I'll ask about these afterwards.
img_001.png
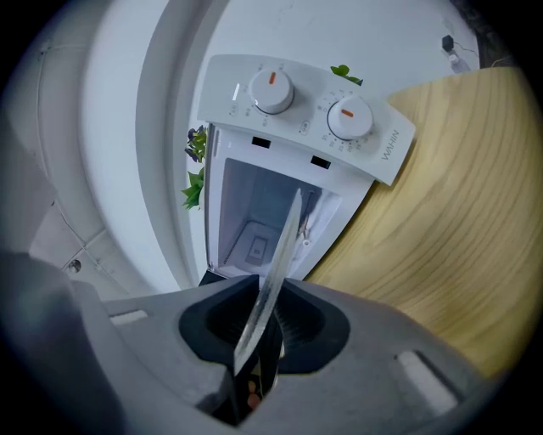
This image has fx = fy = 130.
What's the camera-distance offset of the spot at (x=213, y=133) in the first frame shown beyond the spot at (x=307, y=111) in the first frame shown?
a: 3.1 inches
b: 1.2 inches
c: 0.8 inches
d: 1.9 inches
d
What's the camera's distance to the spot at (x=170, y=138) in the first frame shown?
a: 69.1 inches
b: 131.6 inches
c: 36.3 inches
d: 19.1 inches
d
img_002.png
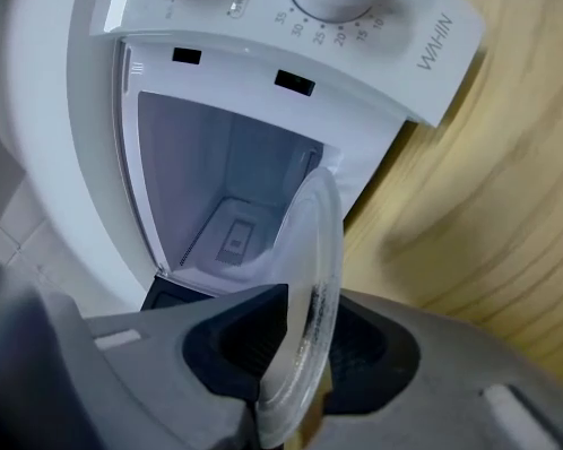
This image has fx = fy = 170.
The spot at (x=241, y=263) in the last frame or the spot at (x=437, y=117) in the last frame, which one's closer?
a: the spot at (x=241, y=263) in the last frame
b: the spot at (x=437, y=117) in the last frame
b
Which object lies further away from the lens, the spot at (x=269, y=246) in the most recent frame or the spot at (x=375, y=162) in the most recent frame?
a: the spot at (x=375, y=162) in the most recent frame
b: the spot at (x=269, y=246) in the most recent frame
b
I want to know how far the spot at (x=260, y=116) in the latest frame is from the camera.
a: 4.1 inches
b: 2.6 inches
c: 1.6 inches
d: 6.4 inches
a
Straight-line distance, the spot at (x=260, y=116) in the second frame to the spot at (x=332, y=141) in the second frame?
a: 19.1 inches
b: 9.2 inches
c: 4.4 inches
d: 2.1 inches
d
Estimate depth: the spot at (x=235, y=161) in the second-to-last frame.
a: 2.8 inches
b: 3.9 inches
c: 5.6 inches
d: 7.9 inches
d
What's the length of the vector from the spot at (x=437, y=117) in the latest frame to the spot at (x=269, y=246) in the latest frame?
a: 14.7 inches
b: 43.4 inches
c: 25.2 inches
a
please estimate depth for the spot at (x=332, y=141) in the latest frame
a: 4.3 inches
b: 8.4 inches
a
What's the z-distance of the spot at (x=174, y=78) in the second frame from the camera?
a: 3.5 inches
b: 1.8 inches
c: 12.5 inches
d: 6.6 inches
a
